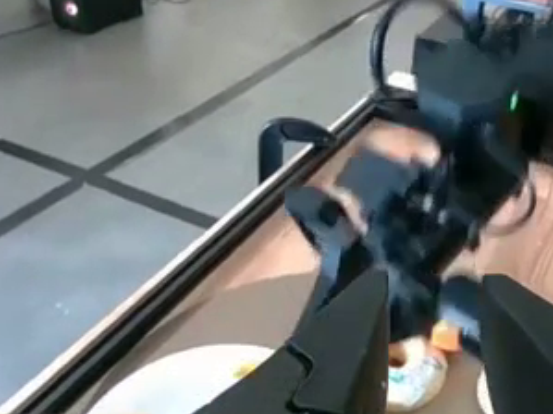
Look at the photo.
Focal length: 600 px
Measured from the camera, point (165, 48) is 377.6 centimeters away.
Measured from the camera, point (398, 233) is 36.4 centimeters away.
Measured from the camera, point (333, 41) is 391.3 centimeters away.
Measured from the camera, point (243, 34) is 401.9 centimeters away.
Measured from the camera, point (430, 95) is 36.0 centimeters away.
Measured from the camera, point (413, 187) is 34.8 centimeters away.
